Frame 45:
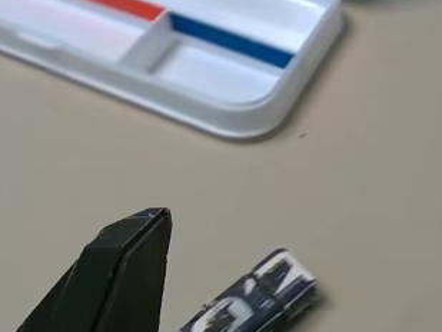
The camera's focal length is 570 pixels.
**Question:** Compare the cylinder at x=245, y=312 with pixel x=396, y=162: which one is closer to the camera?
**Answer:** The cylinder at x=245, y=312.

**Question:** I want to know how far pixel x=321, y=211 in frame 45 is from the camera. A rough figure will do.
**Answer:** 19 centimetres.

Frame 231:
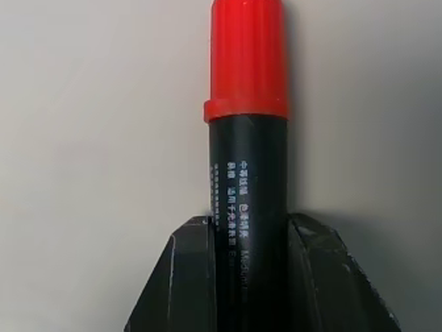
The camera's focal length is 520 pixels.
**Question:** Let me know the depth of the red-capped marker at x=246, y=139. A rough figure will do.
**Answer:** 11 centimetres.

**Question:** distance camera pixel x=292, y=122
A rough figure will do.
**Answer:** 12 centimetres.

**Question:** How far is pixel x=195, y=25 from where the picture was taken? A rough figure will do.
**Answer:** 13 centimetres.

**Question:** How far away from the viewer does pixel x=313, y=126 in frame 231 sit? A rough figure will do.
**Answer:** 12 centimetres.

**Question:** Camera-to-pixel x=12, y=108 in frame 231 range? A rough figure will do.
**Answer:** 13 centimetres.

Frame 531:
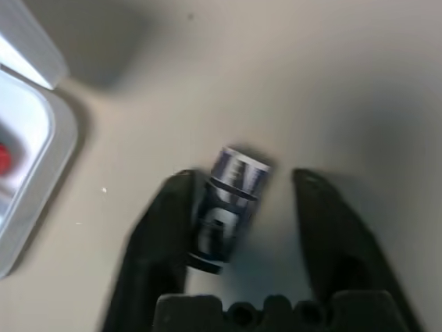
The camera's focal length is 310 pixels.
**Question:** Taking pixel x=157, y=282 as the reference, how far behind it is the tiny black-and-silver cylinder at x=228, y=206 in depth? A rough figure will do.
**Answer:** 4 centimetres.

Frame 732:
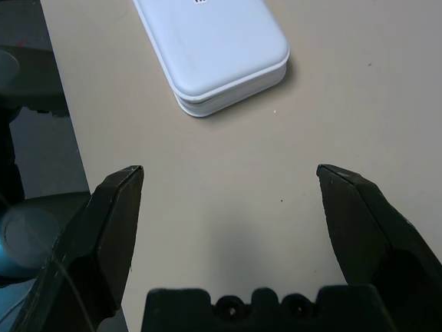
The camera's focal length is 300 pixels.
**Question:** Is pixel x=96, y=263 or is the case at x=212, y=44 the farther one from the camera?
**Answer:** The case at x=212, y=44.

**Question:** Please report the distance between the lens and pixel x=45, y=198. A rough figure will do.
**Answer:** 37 centimetres.

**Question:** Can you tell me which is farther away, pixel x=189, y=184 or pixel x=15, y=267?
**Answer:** Pixel x=15, y=267.

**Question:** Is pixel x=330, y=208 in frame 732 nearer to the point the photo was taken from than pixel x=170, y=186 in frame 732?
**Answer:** Yes.

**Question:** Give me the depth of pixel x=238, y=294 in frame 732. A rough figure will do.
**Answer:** 20 centimetres.

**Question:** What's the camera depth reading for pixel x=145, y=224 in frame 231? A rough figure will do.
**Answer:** 12 centimetres.

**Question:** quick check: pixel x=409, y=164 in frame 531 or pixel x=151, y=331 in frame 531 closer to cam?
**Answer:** Pixel x=151, y=331 in frame 531.

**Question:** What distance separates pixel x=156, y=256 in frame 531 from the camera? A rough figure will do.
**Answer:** 8 centimetres.

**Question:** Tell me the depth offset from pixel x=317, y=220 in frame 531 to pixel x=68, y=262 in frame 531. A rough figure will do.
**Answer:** 3 centimetres.

